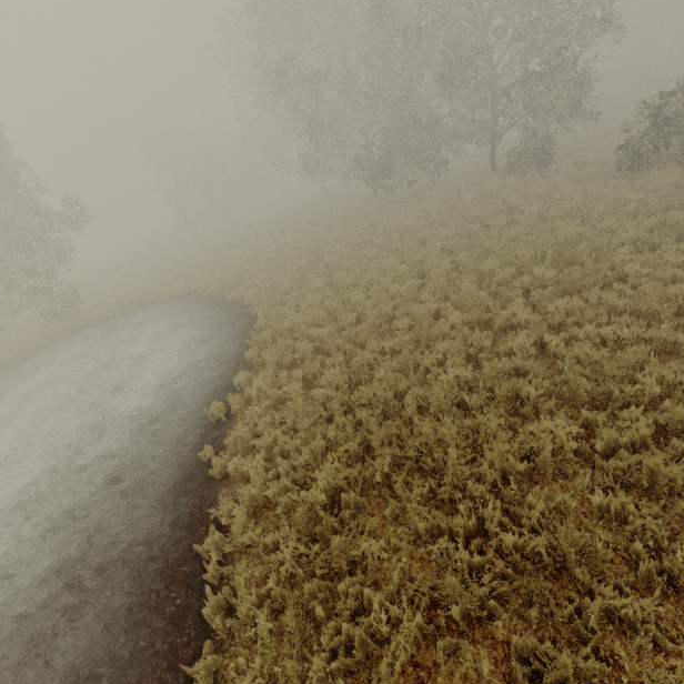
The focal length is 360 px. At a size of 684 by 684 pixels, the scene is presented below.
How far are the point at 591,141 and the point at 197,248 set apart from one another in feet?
106

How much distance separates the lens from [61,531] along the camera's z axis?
6822mm

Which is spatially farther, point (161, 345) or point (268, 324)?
point (161, 345)

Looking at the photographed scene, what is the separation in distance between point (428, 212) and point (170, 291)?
15633 millimetres

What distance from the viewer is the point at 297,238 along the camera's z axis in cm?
2425

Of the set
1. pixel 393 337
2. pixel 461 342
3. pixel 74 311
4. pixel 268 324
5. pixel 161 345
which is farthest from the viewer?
pixel 74 311

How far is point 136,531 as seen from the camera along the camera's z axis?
6273 mm

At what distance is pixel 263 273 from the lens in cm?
1771

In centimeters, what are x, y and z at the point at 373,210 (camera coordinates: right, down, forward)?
(215, -903, 2428)

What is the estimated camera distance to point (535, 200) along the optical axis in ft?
50.8

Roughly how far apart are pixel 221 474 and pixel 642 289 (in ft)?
31.7

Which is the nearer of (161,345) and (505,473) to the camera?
(505,473)

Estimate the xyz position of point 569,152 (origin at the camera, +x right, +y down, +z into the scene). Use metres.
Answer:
(14.21, -11.88, 22.37)

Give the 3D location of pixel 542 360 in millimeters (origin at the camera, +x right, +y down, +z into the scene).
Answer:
(3986, 358, 7135)

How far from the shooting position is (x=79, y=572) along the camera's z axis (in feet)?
19.3

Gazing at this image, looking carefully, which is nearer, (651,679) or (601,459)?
(651,679)

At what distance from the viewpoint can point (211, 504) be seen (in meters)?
6.29

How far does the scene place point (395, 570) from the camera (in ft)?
14.8

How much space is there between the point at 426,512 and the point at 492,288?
7.00m

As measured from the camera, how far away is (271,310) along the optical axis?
1203 cm

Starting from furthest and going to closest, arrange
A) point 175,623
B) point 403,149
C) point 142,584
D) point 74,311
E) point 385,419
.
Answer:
1. point 403,149
2. point 74,311
3. point 385,419
4. point 142,584
5. point 175,623

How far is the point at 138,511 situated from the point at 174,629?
2.68 metres

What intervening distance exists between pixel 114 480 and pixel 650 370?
10301 millimetres
